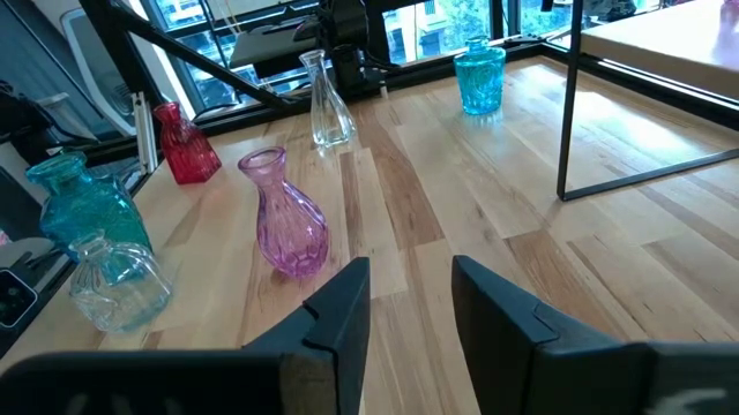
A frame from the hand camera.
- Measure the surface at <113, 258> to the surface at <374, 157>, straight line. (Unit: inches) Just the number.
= 12.2
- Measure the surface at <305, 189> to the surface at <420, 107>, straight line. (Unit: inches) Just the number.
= 10.3
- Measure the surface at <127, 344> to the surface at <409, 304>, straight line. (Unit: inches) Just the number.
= 9.4
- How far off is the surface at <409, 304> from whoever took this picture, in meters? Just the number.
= 0.284
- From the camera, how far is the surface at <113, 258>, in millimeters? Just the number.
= 315
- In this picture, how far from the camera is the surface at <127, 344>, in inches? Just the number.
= 12.2
